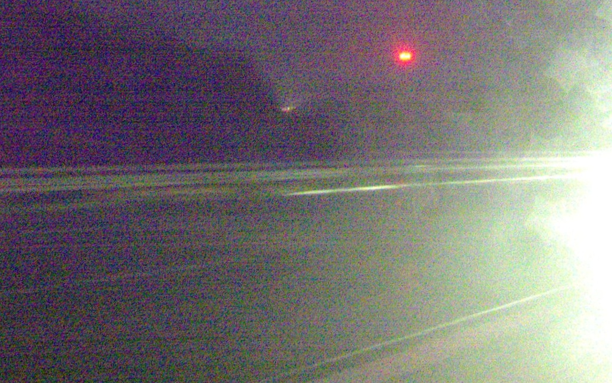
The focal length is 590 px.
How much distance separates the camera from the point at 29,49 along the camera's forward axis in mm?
17867

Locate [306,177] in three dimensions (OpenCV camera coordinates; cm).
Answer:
(3, -45, 1900)

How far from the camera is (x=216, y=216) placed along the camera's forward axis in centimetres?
1191

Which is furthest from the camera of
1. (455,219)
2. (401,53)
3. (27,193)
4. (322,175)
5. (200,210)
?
(322,175)

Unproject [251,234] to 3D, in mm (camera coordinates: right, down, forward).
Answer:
(-848, 642, 9574)

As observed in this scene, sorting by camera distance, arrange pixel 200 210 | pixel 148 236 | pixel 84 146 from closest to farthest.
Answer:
pixel 148 236
pixel 200 210
pixel 84 146

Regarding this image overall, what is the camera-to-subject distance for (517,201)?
49.9 feet

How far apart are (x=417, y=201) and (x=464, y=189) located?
15.5 feet

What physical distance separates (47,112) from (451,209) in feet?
44.1

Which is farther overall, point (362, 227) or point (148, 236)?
point (362, 227)

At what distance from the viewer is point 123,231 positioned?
995 cm

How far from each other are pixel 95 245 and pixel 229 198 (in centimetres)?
699

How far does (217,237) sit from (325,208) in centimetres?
428

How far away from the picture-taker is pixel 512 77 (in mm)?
46800

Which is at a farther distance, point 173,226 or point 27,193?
point 27,193

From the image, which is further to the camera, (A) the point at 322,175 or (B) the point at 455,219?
(A) the point at 322,175

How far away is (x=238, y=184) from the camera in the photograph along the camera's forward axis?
57.2 ft

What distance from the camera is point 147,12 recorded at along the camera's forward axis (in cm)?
2083

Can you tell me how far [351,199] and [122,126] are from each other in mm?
9864

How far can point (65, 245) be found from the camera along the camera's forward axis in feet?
28.4

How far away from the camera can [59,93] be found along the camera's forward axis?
67.6ft

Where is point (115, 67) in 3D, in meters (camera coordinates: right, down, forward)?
(-7.17, -4.55, 22.68)

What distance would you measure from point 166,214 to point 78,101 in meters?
11.6
